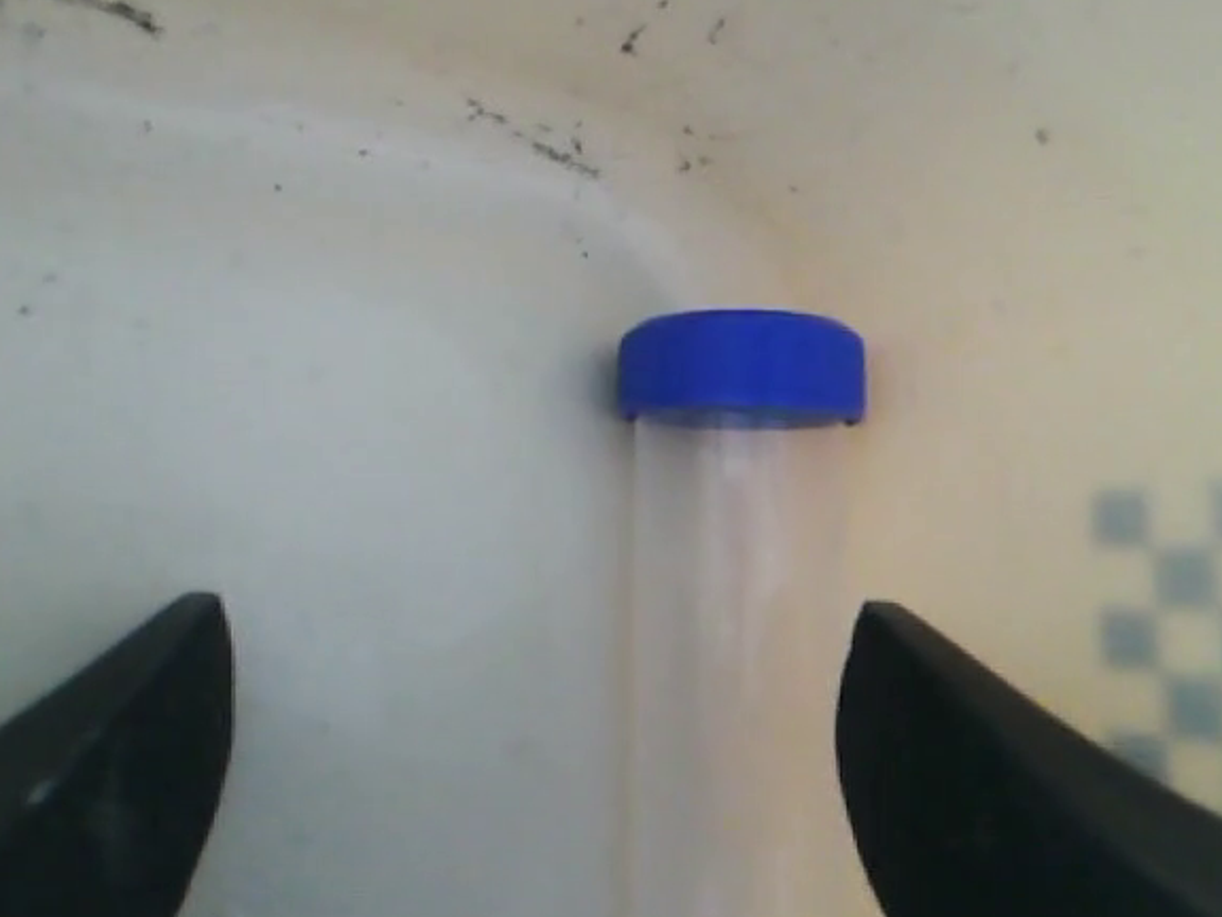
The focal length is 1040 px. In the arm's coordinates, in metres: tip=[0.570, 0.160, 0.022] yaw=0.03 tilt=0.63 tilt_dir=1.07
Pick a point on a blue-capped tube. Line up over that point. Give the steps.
Blue-capped tube: at (735, 569)
Going straight down, the gripper lands at: (498, 659)
Gap right in the image ≈ 0.034 m
Gap up in the image ≈ 0.012 m
Image right, in the arm's axes = (cos(yaw), sin(yaw)) = (cos(0.03), sin(0.03)) = (1.000, 0.030)
Image up, in the arm's axes = (-sin(yaw), cos(yaw)) = (-0.030, 1.000)
Move = gap right * image right + gap up * image up = 0.034 * (1.000, 0.030) + 0.012 * (-0.030, 1.000) = (0.034, 0.013) m
Goal = tip + move = (0.570, 0.160) + (0.034, 0.013) = (0.604, 0.173) m
Length of the move = sqrt(0.034^2 + 0.013^2) = 0.036 m
Already lined up (within 0.02 m)? 0.036 >= 0.02, so no
